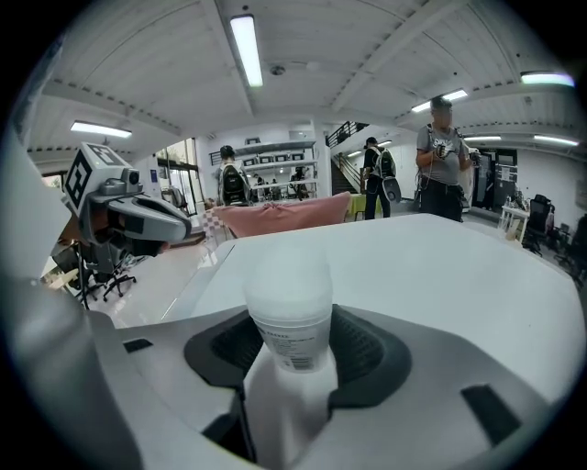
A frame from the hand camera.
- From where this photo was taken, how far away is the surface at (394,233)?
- 0.32 m
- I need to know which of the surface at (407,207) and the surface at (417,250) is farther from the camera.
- the surface at (407,207)
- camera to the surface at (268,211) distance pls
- 0.52 m
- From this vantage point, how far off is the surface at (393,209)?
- 3.93 m
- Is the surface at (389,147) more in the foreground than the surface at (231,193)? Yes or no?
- no
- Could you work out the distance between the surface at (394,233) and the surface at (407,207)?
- 5.04 m
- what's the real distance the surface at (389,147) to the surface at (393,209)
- 2.86 m
